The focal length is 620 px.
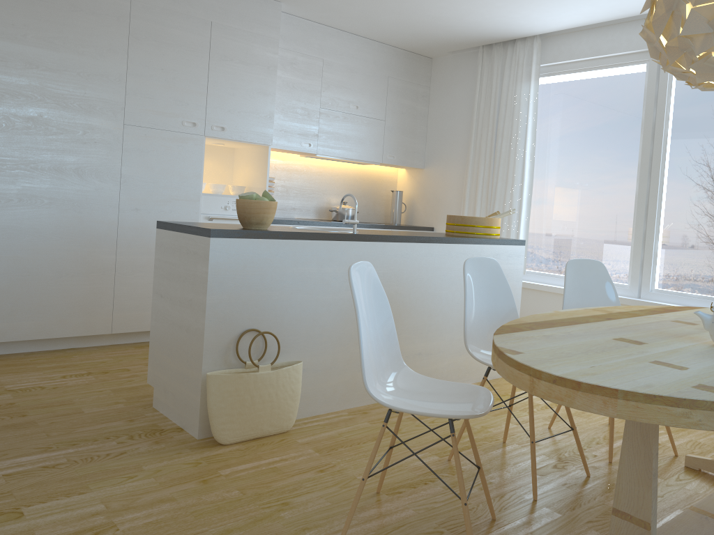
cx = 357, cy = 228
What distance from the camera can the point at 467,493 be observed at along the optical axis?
2.42 meters

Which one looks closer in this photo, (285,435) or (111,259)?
(285,435)

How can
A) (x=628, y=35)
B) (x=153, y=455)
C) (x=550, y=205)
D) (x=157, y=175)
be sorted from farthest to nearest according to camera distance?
(x=550, y=205), (x=628, y=35), (x=157, y=175), (x=153, y=455)

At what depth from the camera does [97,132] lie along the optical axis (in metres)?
4.13

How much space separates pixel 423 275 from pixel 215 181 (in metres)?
2.44

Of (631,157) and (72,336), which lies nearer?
(72,336)

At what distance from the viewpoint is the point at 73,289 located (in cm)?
409

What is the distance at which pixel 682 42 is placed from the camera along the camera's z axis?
6.90 feet

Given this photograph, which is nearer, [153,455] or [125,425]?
[153,455]

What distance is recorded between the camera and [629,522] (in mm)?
1769

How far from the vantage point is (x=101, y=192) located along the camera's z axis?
417cm

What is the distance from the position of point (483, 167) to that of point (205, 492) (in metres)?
4.22

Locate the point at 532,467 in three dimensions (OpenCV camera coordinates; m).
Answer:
(0.69, 0.94, 2.44)

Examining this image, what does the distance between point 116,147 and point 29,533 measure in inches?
110

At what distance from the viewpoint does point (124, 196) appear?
427 centimetres

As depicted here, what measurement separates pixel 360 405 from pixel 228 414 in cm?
92

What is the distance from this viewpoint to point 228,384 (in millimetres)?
2705

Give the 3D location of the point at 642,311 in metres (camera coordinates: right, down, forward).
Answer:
(1.25, 0.36, 2.70)

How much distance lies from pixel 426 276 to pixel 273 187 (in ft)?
8.14

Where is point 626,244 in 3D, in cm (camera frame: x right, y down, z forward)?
(214, 12, 490)

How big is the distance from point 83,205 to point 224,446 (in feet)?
7.08

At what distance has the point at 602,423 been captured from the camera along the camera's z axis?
3391 millimetres

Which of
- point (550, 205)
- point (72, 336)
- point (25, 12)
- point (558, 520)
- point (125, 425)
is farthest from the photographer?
point (550, 205)
